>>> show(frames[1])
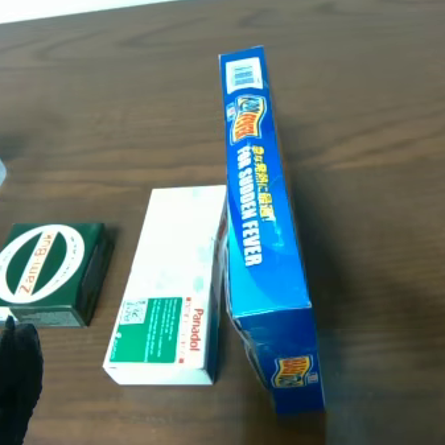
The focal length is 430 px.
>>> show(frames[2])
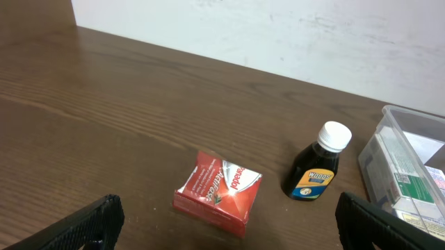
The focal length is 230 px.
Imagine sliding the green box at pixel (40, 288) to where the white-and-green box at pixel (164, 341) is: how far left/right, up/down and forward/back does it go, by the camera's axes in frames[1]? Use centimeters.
7.6 centimeters to the right / 2.0 centimeters down / 3.1 centimeters back
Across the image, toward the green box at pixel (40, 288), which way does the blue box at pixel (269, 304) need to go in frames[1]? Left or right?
left
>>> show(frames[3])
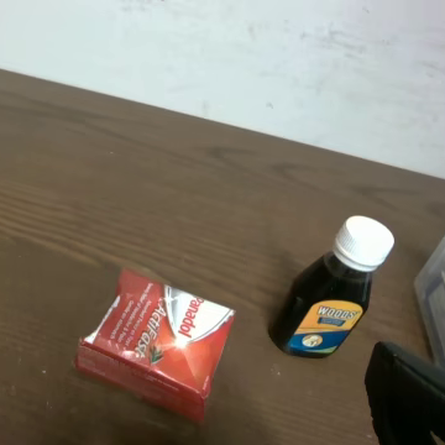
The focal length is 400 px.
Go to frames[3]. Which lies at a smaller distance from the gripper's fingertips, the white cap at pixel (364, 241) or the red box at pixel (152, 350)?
the red box
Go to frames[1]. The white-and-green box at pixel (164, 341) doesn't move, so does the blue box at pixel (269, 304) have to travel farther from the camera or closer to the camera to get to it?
farther
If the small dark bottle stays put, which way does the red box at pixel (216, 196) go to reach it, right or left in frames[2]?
right
